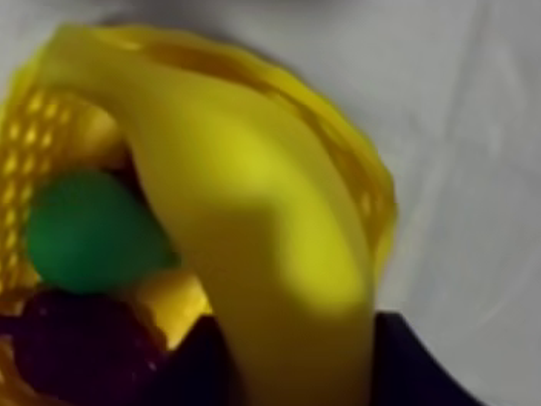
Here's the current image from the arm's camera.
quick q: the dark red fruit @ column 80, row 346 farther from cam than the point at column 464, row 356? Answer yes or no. no
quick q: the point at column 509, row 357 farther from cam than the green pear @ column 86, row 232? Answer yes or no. yes
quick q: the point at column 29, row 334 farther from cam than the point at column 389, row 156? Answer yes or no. no
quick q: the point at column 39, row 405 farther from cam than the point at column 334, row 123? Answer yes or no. yes
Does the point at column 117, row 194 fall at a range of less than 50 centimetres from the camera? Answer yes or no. yes
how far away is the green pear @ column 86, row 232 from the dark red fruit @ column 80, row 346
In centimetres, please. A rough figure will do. 6
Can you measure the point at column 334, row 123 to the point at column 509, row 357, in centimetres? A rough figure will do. 27
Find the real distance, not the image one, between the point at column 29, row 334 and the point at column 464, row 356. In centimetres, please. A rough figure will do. 29
